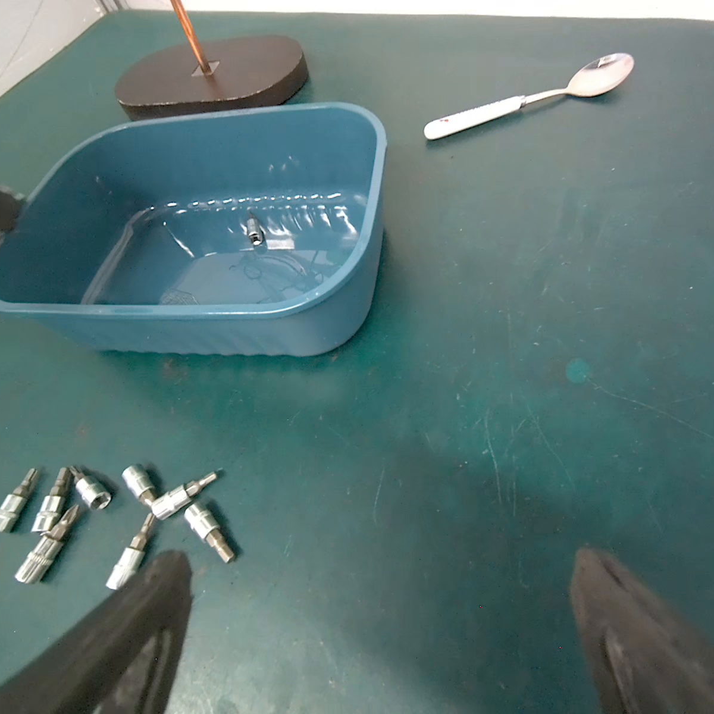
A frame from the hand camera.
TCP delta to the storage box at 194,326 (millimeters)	left by 102 / up by 1 / forward by 140
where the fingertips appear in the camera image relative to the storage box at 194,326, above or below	below
